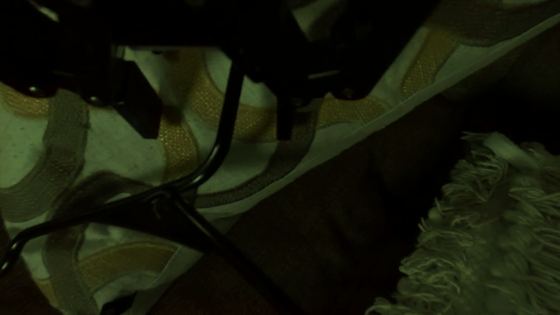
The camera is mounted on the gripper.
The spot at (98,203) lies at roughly 19.5 cm from the camera.
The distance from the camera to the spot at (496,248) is 17.4 cm.
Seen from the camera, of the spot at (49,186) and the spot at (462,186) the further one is the spot at (462,186).
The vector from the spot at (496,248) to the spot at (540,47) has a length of 29.5 cm.
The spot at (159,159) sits 18.3 cm from the camera.
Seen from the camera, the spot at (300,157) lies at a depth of 18.2 cm.
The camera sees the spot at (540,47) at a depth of 35.0 cm.
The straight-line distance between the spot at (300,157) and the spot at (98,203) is 12.6 cm.
